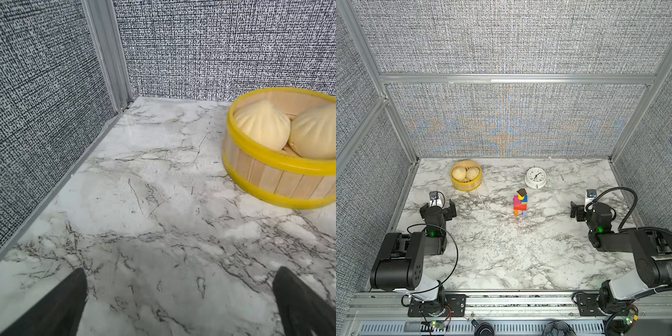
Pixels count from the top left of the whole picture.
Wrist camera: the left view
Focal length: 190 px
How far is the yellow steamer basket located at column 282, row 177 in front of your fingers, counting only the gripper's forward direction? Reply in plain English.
Counting only the direction the gripper points, the yellow steamer basket located at column 282, row 177 is ahead of the jaw tips by 0.112 m.
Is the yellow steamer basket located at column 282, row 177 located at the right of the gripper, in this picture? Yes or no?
yes
